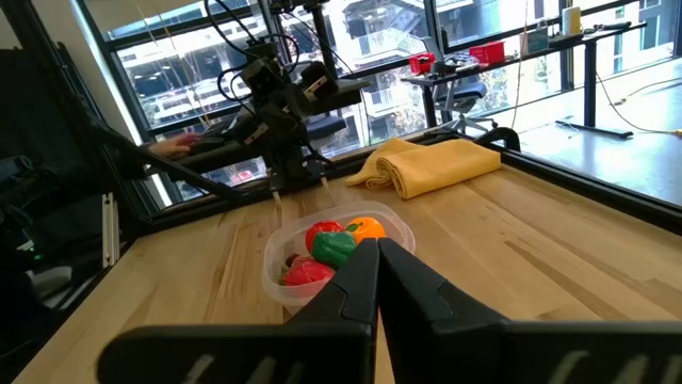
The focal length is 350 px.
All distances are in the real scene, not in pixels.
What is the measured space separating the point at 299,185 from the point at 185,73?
3.191 metres

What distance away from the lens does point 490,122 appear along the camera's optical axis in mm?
3661

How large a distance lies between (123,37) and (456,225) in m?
3.831

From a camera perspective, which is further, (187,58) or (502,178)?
(187,58)

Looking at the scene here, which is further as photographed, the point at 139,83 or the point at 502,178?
the point at 139,83

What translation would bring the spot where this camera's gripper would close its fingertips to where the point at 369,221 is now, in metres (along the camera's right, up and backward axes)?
(0.014, -0.013, -0.290)

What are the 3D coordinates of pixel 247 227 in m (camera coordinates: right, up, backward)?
(-0.181, -0.061, -0.629)

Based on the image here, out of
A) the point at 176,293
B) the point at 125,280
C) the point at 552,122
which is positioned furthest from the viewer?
the point at 552,122

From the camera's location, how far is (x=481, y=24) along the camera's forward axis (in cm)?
353.8

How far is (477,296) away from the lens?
332 mm

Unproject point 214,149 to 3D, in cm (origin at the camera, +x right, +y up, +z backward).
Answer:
(-43.5, 14.5, -113.2)

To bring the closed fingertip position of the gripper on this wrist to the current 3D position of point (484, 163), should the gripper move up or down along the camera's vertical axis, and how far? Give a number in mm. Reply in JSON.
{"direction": "up", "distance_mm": 70}

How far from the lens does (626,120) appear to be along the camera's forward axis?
120.21 inches

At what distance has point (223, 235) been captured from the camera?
2.050 feet

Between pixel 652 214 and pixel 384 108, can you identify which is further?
pixel 384 108

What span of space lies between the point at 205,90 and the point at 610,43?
418.0 centimetres

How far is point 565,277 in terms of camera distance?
325 millimetres

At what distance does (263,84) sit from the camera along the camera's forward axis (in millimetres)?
570

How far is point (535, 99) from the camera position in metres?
3.689

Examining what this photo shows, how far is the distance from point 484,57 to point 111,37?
3.281 m

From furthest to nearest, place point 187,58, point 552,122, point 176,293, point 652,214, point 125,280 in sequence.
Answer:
1. point 552,122
2. point 187,58
3. point 125,280
4. point 176,293
5. point 652,214

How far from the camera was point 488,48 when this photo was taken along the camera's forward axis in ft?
8.018

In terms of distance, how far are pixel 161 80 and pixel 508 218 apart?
145.73 inches

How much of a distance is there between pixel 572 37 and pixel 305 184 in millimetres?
2751

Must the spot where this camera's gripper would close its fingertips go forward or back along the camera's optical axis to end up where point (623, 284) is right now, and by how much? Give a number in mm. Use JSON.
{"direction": "forward", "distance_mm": 192}

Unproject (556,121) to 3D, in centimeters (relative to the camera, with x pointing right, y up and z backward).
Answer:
(218.1, 76.2, -358.5)

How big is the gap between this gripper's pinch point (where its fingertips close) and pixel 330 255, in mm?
263
